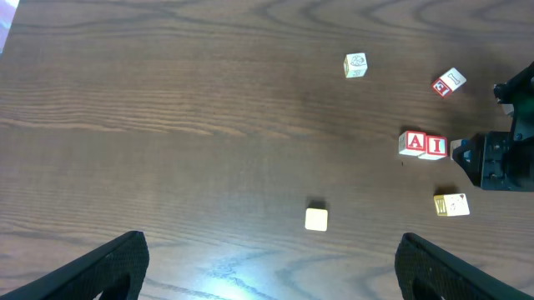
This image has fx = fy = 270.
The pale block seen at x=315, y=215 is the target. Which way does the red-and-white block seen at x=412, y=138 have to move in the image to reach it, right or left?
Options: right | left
left

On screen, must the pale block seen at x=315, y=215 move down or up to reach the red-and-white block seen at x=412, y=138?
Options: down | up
up

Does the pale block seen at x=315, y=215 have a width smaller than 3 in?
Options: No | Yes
Yes

